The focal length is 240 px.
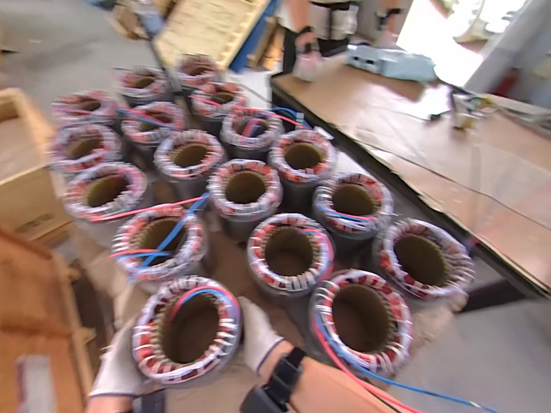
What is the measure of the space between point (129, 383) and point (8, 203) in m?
1.48

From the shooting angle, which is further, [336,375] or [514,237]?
[514,237]

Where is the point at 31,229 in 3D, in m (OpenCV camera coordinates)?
(-1.344, 0.125, 1.294)

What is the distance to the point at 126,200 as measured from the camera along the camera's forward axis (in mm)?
480

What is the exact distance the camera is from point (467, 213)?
0.67 metres

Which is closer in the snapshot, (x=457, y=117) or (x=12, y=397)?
(x=12, y=397)

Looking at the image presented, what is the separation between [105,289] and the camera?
20.20 inches

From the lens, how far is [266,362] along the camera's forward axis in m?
0.34

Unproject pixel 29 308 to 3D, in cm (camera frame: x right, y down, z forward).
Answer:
(-93.4, 38.9, 89.2)

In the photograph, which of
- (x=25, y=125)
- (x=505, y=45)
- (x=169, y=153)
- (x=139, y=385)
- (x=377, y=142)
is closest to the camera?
(x=139, y=385)

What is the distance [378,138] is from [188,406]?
898 mm

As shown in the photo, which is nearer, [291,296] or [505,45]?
[291,296]

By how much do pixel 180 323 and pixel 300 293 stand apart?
0.26 meters

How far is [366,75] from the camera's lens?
1086 mm

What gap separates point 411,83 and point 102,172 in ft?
4.03

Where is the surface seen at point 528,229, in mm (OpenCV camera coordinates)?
(706, 63, 655)

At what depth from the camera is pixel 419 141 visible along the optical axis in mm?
819

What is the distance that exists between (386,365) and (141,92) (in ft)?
2.90

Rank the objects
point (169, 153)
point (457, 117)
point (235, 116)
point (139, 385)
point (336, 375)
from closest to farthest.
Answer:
point (336, 375)
point (139, 385)
point (169, 153)
point (235, 116)
point (457, 117)

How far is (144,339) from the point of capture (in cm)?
34.3

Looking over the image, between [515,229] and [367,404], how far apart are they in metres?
0.70

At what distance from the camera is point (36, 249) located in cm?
114.5

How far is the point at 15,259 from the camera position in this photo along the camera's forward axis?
95.2 cm
